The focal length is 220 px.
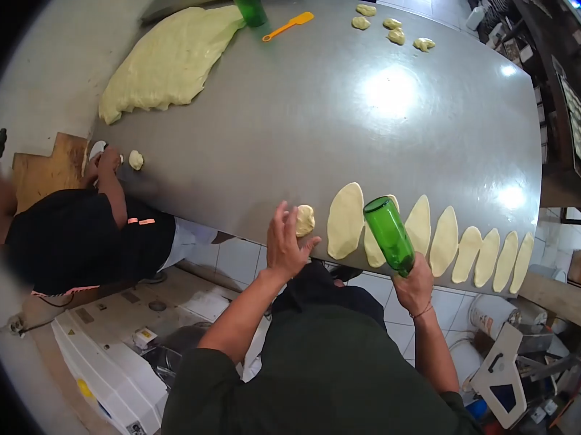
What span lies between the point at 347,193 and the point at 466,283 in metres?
0.425

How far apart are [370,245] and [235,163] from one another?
0.414 metres

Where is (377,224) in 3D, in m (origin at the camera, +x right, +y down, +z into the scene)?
(0.156, 0.012, 0.378)

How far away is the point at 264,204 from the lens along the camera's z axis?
578 millimetres

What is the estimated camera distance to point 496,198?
0.423 metres

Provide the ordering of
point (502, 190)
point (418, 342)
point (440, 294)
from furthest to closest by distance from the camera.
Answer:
point (440, 294) → point (502, 190) → point (418, 342)

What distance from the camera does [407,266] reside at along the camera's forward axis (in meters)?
0.390

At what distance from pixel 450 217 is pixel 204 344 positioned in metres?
0.622

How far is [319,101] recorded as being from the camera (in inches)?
20.74

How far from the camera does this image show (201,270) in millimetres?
1546

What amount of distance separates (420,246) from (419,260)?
0.383ft

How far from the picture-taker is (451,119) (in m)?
0.451

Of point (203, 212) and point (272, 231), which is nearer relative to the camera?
point (272, 231)

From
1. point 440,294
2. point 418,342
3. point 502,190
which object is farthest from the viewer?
point 440,294

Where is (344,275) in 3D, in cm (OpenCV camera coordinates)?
(31.2, 33.9, 123.9)

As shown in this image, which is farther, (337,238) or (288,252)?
(337,238)

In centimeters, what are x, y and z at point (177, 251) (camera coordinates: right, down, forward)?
(-43.6, 12.5, 77.0)

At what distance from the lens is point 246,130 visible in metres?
0.576

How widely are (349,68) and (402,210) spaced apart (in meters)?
0.416

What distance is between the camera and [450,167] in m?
0.455

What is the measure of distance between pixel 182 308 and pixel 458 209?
1383 mm

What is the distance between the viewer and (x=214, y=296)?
1.348m
